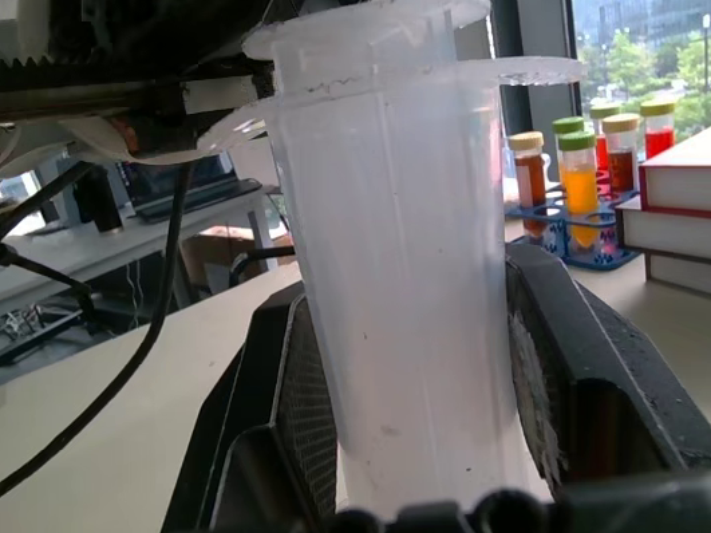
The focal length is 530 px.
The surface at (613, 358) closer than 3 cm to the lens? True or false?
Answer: False.
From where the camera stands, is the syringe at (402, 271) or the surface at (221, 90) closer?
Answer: The syringe at (402, 271).
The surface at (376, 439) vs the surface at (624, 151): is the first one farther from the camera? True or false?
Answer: False.
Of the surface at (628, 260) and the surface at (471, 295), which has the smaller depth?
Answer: The surface at (471, 295).
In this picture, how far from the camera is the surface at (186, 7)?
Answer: 9.2 cm.
